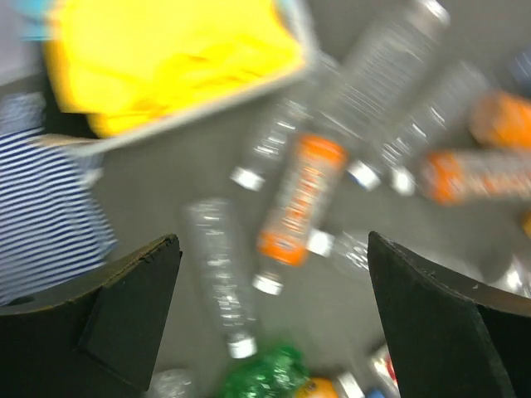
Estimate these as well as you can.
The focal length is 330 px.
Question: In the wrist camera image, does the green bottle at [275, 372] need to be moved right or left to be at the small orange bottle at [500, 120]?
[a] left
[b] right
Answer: b

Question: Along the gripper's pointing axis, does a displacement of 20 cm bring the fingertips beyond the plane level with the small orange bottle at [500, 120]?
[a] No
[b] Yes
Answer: a

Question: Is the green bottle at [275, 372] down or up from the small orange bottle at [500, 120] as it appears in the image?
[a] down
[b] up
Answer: a

